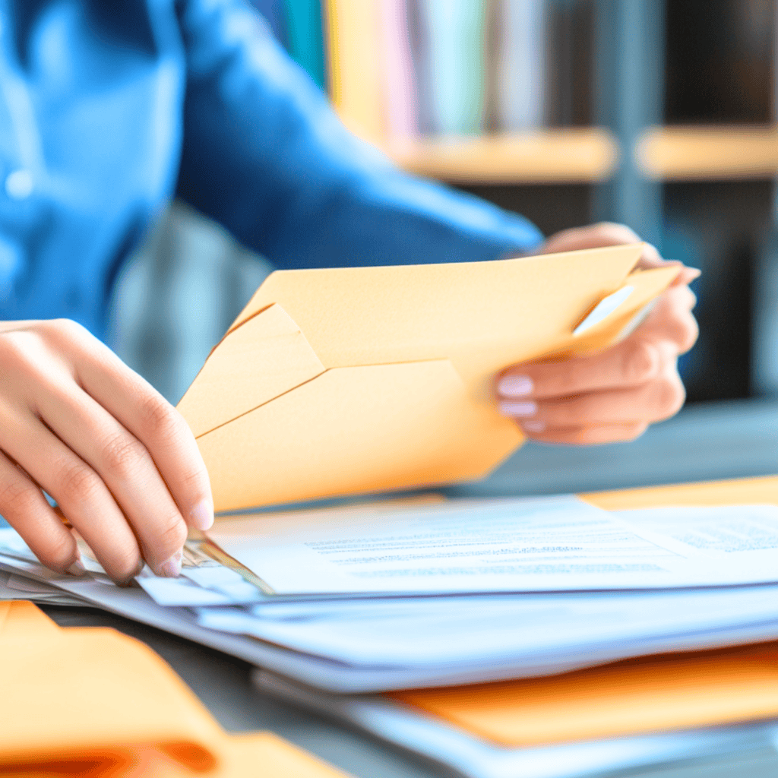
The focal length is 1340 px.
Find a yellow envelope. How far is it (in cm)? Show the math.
Pixel: (392, 368)
Opposite edges: (197, 443), (672, 267)
Span in the image = √((672 - 197)² + (443 - 267)²) = 507 px
Physical span ≈ 22.0 cm
Depth = focal length × physical span / span in the image = 1340 × 22.0 / 507 = 58.1 cm
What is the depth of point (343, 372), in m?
0.570
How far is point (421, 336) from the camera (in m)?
0.577
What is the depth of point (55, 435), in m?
0.521
